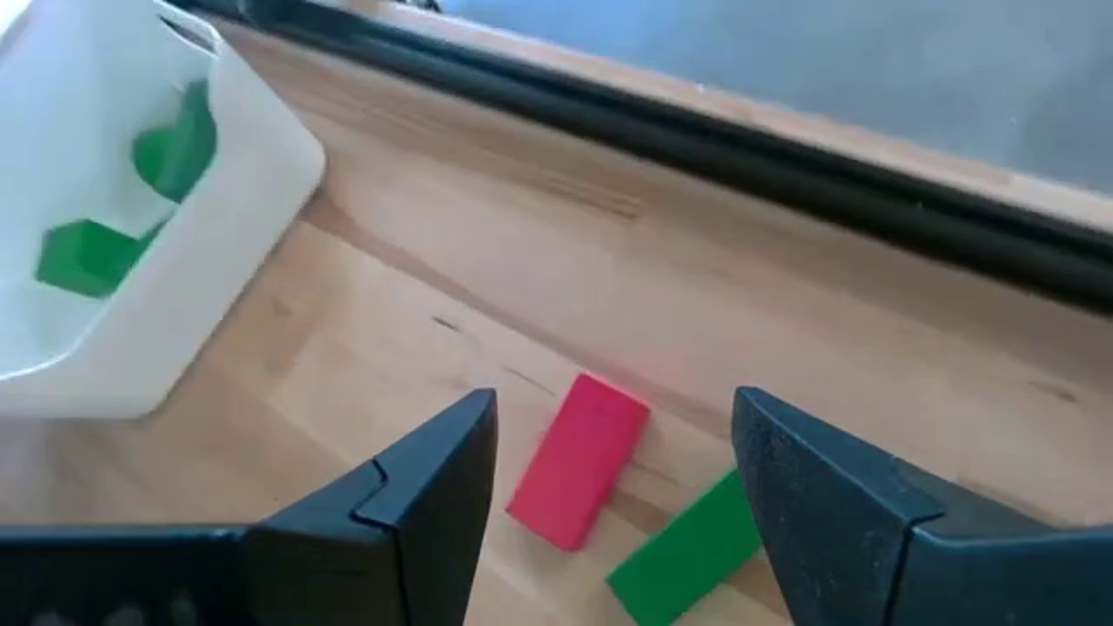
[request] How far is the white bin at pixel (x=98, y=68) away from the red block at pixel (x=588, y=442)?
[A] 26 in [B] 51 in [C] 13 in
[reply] [C]
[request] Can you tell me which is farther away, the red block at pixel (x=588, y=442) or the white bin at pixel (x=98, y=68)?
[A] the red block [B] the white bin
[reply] [B]
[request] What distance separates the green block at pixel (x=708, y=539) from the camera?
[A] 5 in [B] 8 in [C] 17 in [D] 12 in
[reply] [B]
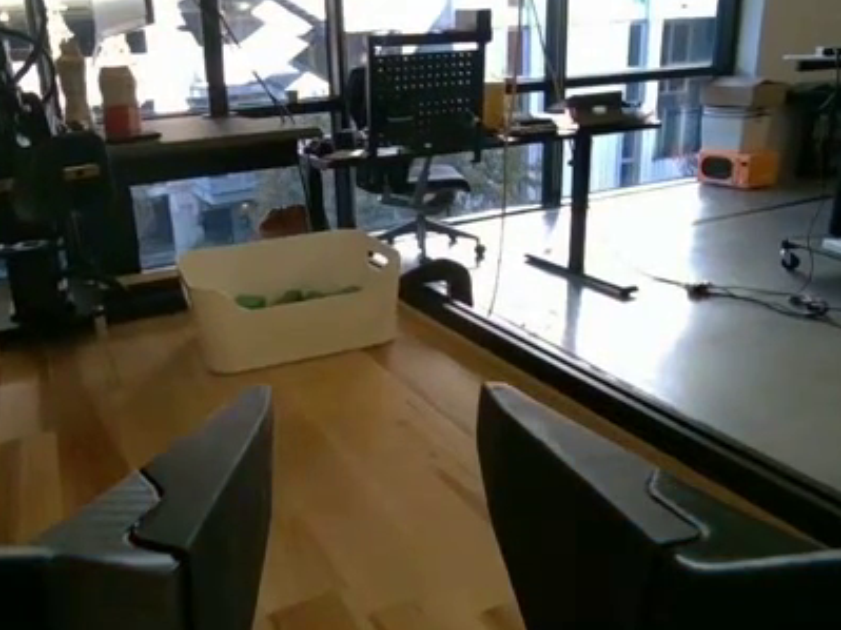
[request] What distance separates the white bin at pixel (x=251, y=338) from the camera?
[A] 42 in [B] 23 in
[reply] [B]
